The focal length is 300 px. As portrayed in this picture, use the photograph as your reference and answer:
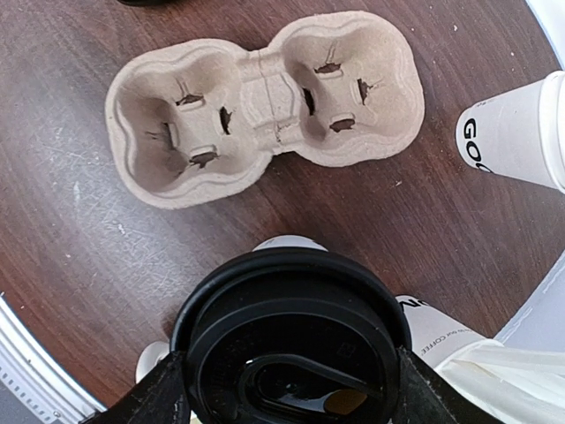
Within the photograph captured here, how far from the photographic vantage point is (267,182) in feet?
0.746

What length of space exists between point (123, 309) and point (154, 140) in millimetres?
150

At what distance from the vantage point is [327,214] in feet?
0.778

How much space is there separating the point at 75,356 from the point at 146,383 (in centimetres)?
26.1

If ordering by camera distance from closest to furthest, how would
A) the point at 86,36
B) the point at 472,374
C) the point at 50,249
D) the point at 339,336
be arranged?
the point at 339,336 < the point at 472,374 < the point at 86,36 < the point at 50,249

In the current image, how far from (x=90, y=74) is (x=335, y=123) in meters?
0.209

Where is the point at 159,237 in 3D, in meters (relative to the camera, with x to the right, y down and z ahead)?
(-0.101, 0.022, 0.223)

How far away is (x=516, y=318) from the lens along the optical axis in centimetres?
29.8

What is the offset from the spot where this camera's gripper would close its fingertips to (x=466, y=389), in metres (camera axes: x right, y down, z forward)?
(0.109, 0.055, 0.046)

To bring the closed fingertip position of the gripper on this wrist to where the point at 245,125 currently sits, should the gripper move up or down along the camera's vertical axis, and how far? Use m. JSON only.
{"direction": "up", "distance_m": 0.108}

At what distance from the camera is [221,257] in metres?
0.232

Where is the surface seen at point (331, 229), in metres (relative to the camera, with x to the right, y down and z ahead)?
(0.036, 0.016, 0.240)

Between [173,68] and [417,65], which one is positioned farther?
[417,65]

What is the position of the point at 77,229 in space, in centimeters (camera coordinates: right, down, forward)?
(-17.9, 1.7, 21.3)

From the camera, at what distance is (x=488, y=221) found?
260 mm

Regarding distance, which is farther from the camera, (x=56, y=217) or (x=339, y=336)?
(x=56, y=217)

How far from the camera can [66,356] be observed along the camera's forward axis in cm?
22.7

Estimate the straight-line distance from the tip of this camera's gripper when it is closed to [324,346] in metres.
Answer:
0.017

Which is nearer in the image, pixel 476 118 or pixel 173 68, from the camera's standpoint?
pixel 173 68

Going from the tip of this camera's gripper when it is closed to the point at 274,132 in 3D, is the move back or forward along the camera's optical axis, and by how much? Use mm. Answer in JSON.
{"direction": "forward", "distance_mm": 93}

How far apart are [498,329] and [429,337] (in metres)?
0.207

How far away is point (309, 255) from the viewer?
0.307 ft

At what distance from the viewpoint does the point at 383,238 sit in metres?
0.247

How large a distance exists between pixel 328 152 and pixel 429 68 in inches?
5.61

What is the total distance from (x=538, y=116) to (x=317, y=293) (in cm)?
18.1

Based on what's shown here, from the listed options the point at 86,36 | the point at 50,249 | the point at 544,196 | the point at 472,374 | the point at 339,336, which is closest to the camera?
the point at 339,336

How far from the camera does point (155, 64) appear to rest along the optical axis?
16.4cm
